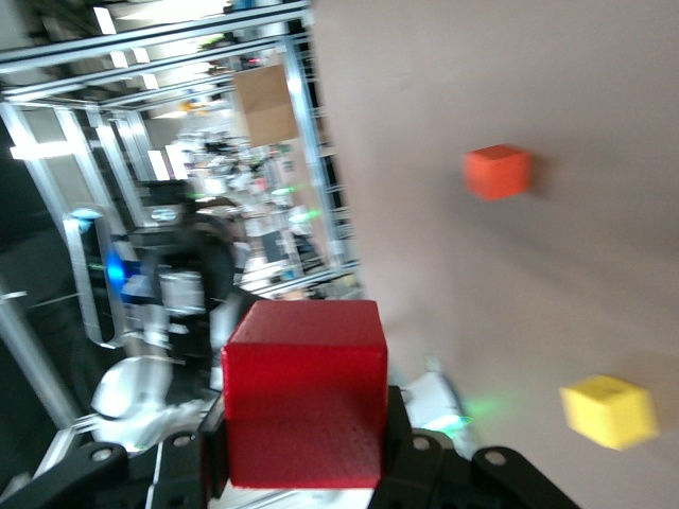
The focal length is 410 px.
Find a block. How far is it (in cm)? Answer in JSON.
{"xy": [305, 361], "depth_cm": 11.9}
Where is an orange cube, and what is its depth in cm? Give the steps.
Location: (495, 170)
Edges: (465, 172), (528, 172)
Size in pixels = 528 - 465 = 63 px
True size ≈ 7.3 cm
Distance = focal length × true size / size in pixels = 410 × 7.3 / 63 = 47.5 cm
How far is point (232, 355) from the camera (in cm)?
12.0
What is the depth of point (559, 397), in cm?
53.3
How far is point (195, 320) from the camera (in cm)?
28.7
